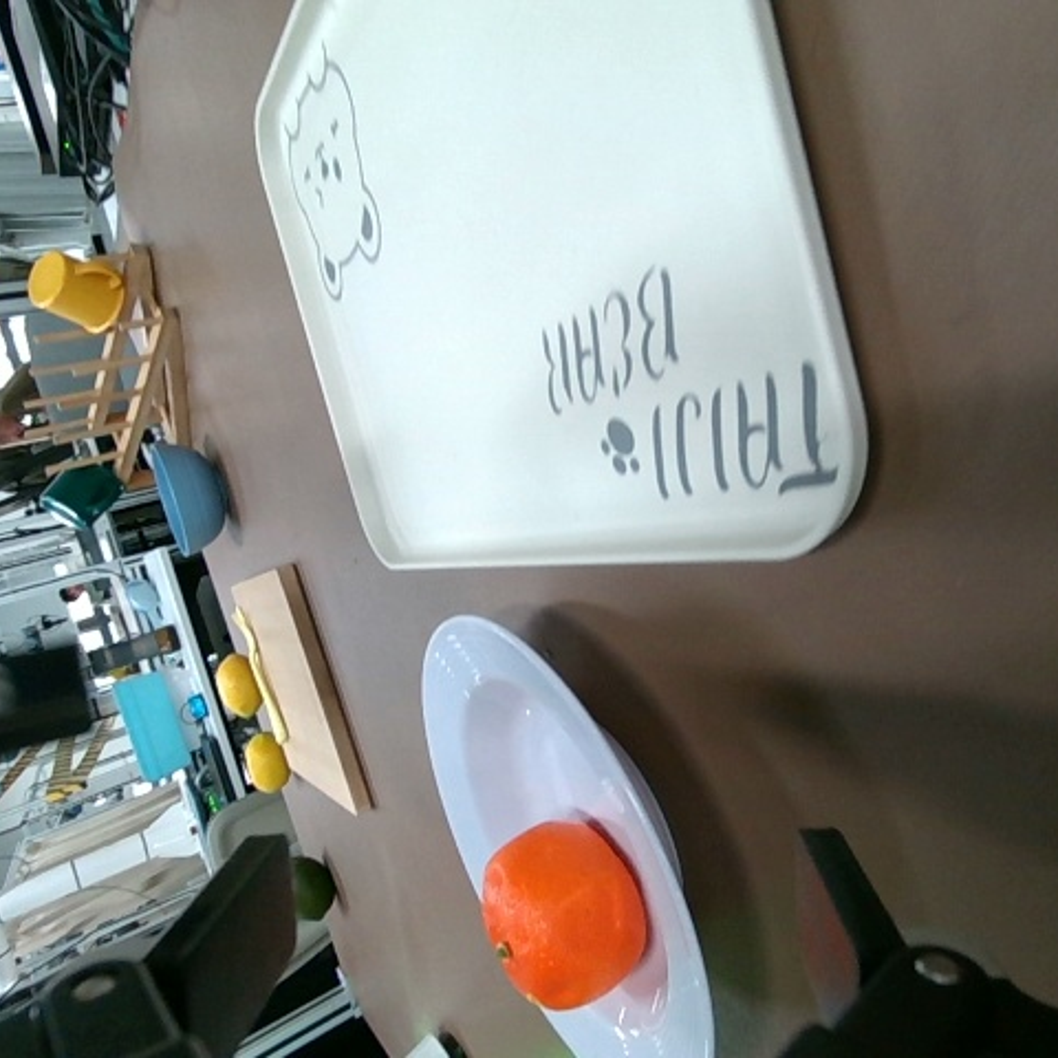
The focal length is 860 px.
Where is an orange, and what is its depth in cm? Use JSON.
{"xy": [560, 902], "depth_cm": 33.7}
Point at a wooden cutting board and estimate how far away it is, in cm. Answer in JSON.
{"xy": [320, 748], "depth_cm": 83.8}
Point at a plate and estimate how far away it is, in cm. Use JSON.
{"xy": [521, 759], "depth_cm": 41.3}
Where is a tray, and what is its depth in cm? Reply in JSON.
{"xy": [545, 210], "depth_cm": 28.4}
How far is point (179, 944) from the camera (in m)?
0.114
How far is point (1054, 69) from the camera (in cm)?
15.1
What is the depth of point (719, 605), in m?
0.271
